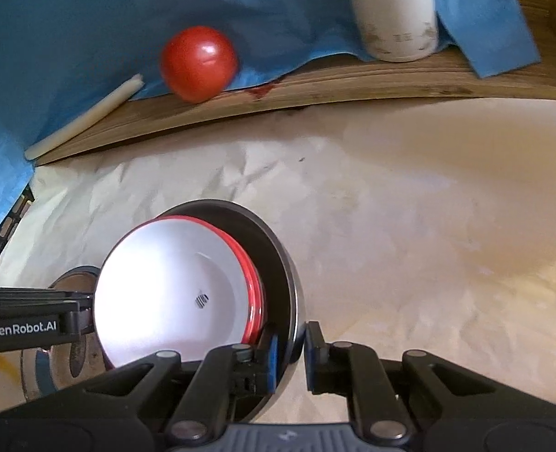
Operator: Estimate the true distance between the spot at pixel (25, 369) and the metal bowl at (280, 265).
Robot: 323 millimeters.
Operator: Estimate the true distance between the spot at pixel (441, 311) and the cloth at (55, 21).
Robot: 476 millimeters.
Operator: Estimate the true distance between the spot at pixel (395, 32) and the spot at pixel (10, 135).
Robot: 513 millimeters.
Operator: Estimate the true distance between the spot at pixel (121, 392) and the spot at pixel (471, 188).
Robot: 254 millimeters.
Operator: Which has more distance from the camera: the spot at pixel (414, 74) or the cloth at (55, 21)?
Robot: The cloth at (55, 21).
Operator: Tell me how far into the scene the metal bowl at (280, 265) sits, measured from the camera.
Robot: 138 millimeters.
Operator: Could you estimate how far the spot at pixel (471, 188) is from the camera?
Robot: 229 millimeters.
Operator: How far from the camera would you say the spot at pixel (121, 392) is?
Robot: 70 millimeters.
